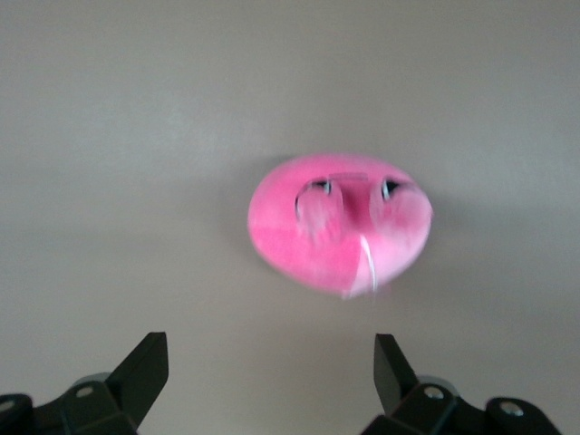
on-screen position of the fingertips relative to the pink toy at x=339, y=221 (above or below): below
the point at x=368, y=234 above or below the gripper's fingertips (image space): above
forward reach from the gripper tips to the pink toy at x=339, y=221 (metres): 0.111
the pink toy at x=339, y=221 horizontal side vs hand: right
